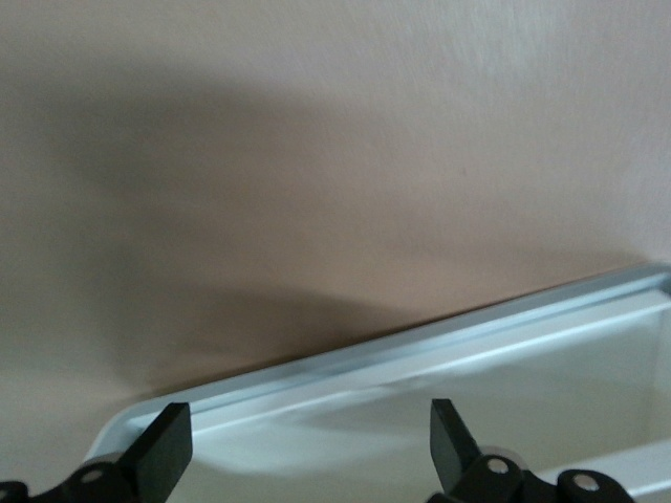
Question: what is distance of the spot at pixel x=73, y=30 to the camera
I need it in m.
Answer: 0.132 m

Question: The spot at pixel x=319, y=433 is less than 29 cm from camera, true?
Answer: Yes

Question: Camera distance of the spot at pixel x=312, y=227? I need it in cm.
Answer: 16.8 cm

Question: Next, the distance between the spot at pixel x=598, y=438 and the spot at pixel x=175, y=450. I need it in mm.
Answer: 200 mm

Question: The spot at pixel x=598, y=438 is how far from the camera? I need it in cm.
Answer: 20.4 cm

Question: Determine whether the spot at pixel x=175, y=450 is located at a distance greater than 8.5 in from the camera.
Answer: No

